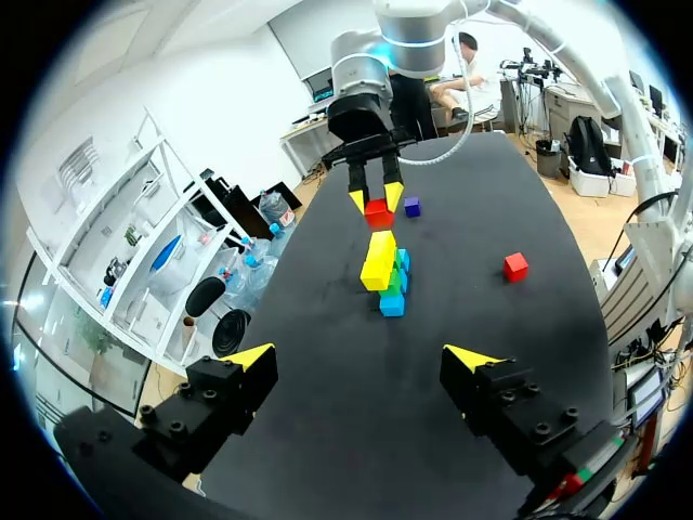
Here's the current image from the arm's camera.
Does the camera see the spot at <501, 133> at a greater distance than the pyramid @ <382, 271>? Answer in JSON.
Answer:
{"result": true}
Does the camera see the spot at <377, 131> at a greater distance than the spot at <282, 376>? Answer in JSON.
Answer:
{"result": false}
Does the camera see the spot at <274, 98> at a greater distance than the spot at <393, 343>? Answer in JSON.
Answer:
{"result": true}
Determine the distance from the pyramid @ <382, 271> to the spot at <501, 133>. Give it in metres. A rough figure will do. Answer in JSON.
Answer:
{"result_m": 0.74}
Let me know the depth of the loose red cube @ <515, 267>. Give it in metres. A rough figure will do. Answer in JSON.
Answer:
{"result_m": 0.28}
Depth reading at the spot at <369, 264>? Give it in metres. A rough figure will do. Answer in JSON.
Answer:
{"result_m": 0.32}
The spot at <367, 398> — depth? Give it in metres. A rough figure will do. Answer in JSON.
Answer:
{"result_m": 0.28}
How far off is the spot at <369, 264> from the loose red cube @ <515, 267>? Give it in metres. A rough figure will do. Answer in JSON.
Answer:
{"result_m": 0.22}
